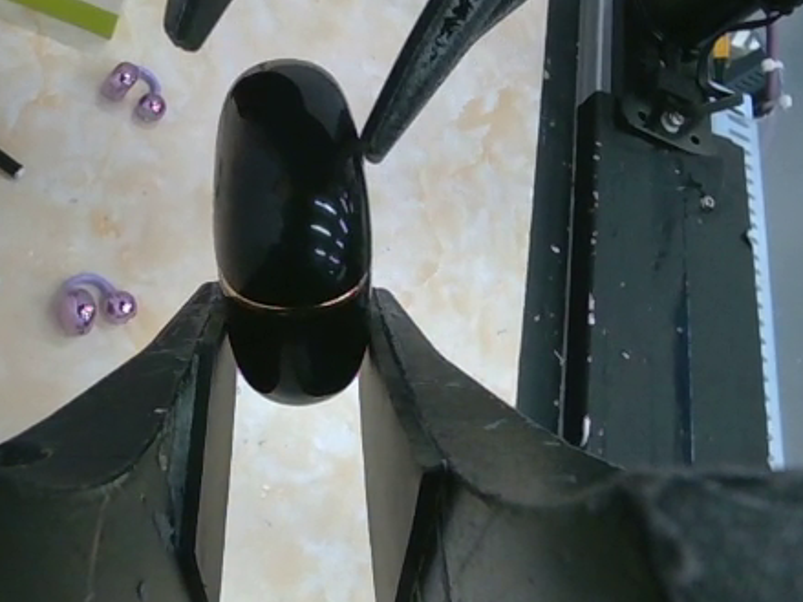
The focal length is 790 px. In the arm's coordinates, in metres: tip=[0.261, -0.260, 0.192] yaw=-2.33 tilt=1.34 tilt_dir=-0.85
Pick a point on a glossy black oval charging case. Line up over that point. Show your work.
Glossy black oval charging case: at (293, 236)
Going straight down, the gripper lands at: (294, 311)
Offset right in the image: about -0.014 m
Offset up in the image: about -0.004 m
Image right, in the arm's axes = (cos(yaw), sin(yaw)) = (cos(-2.33), sin(-2.33)) = (-0.688, -0.725)
Image up, in the arm's axes = (-sin(yaw), cos(yaw)) = (0.725, -0.688)
Move = offset right * image right + offset up * image up = -0.014 * (-0.688, -0.725) + (-0.004) * (0.725, -0.688) = (0.007, 0.013) m
Goal = tip + move = (0.261, -0.260) + (0.007, 0.013) = (0.268, -0.247) m
Distance to move = sqrt(0.007^2 + 0.013^2) = 0.015 m
Lined up before the move (within 0.02 m)? 0.015 < 0.02, so yes
